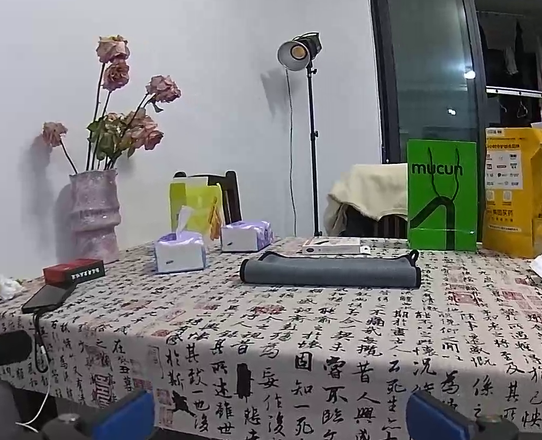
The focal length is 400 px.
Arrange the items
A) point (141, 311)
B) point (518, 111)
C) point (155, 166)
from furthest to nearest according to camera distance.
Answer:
point (518, 111)
point (155, 166)
point (141, 311)

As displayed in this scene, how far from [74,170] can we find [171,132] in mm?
500

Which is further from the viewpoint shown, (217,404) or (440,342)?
(217,404)

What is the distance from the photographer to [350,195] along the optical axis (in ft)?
5.863

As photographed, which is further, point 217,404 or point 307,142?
point 307,142

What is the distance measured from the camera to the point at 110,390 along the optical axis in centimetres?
48.0

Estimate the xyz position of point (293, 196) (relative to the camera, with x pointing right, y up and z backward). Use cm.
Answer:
(13.0, 13.6, -229.9)

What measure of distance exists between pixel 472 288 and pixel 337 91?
2.026 meters

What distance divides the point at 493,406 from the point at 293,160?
2058 millimetres

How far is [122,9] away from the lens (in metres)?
1.129

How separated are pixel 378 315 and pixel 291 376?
0.498 ft

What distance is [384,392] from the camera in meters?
0.341

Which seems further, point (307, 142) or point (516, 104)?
point (516, 104)

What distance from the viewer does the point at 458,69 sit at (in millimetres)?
2202

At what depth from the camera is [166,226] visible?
4.545 ft

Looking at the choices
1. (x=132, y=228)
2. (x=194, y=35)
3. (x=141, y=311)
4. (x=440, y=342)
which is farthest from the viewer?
(x=194, y=35)

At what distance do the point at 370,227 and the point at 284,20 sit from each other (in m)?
1.568

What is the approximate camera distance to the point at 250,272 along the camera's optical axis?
64.6cm

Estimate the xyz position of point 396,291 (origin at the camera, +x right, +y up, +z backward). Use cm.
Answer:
(19.0, -10.4, -57.1)

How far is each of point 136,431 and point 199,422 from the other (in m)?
0.360

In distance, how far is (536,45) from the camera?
2767 mm

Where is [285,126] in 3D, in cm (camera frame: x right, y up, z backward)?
(8.4, 58.5, -242.0)

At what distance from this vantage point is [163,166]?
4.519 ft
